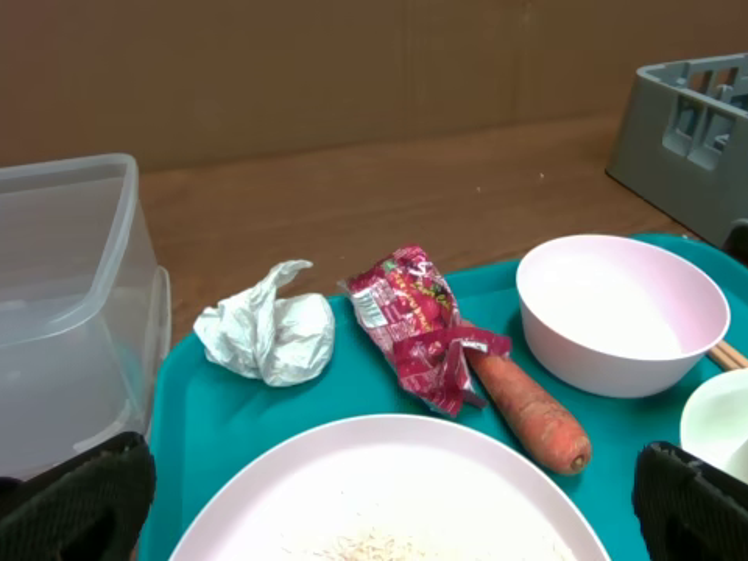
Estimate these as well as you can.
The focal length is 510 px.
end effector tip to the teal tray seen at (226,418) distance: 22.4 cm
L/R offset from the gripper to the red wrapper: right by 0.5 cm
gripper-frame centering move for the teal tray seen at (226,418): left by 9.7 cm, down by 12.7 cm
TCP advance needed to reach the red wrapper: 22.4 cm
